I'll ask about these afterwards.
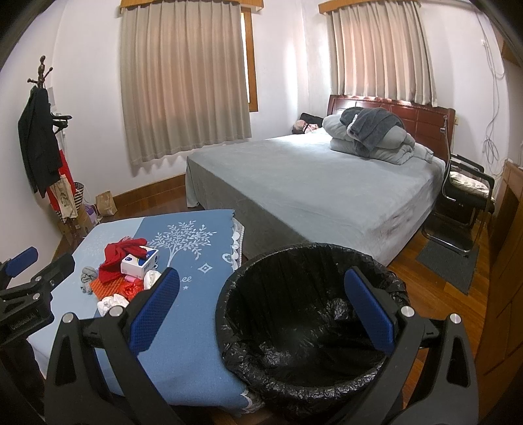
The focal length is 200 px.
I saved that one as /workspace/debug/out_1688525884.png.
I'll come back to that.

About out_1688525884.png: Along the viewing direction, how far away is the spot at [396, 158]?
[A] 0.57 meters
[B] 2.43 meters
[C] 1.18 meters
C

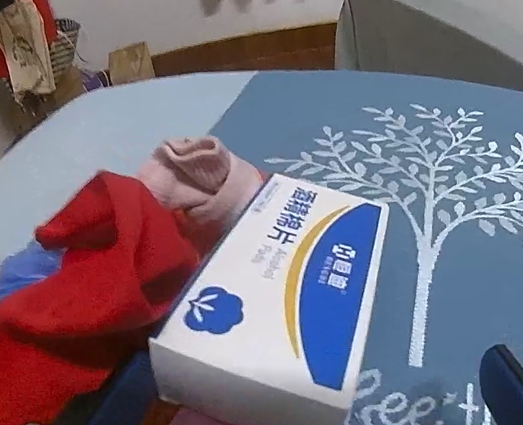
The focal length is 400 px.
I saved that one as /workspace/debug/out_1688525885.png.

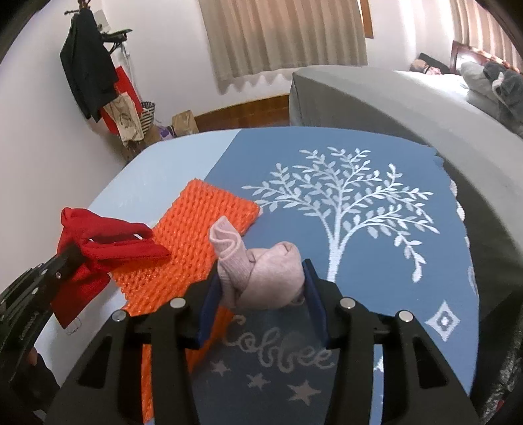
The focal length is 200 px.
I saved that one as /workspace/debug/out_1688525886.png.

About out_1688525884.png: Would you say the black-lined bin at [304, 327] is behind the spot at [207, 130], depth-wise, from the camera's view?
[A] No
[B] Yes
A

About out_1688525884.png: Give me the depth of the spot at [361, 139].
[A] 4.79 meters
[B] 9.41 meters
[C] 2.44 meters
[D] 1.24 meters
D

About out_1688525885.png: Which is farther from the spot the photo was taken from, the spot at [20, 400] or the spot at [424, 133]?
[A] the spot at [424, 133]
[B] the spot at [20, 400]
A

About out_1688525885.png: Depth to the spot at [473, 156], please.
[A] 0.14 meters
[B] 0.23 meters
B

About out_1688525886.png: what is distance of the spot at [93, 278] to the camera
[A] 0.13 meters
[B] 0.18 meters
A

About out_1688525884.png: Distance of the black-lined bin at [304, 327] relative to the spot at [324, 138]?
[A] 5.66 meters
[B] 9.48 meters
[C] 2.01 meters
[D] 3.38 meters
C

